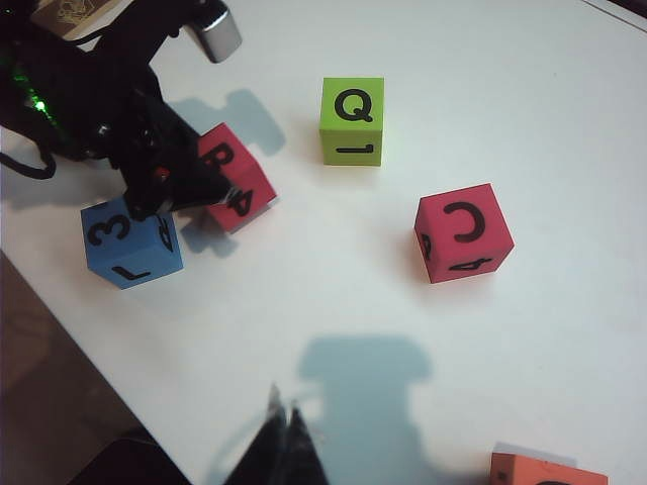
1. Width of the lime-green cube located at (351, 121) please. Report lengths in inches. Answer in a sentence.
I'd say 1.9 inches.
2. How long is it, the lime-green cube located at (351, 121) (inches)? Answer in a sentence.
I'd put the lime-green cube located at (351, 121) at 2.8 inches.
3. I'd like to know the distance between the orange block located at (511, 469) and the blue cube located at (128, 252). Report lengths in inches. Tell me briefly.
Roughly 11.0 inches in a straight line.
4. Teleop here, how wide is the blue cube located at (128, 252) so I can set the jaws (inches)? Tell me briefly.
Probably around 2.6 inches.
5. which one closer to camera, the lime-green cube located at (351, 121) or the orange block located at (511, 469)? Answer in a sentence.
The closer one is the orange block.
